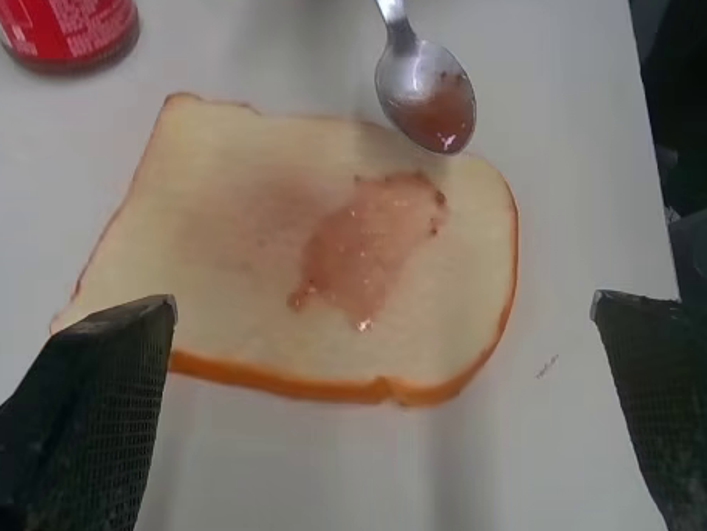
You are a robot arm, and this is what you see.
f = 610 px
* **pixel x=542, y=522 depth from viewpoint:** 16.3cm.
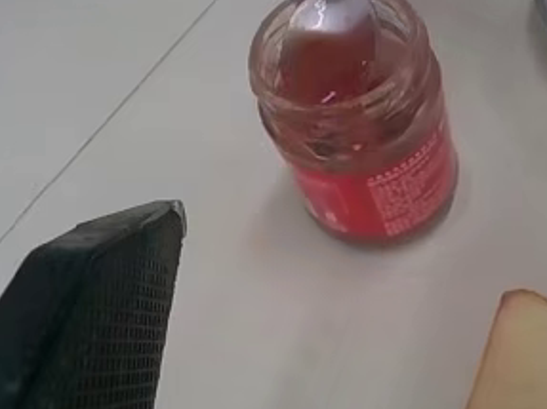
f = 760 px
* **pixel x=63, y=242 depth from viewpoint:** 8.1cm.
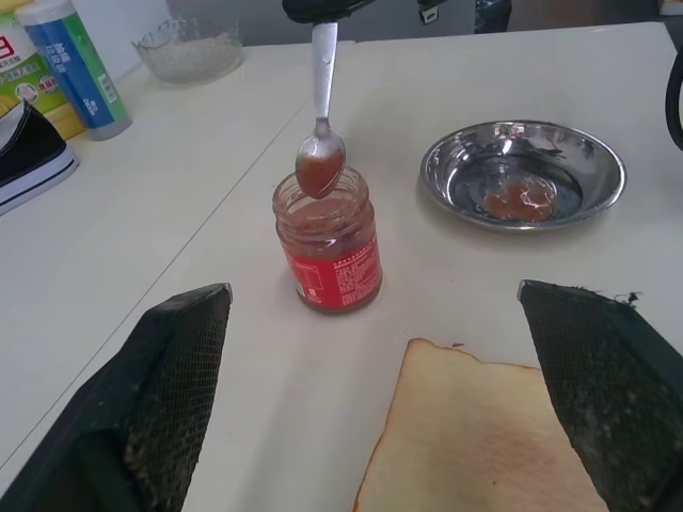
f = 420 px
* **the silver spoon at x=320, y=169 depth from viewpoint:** 22.3cm.
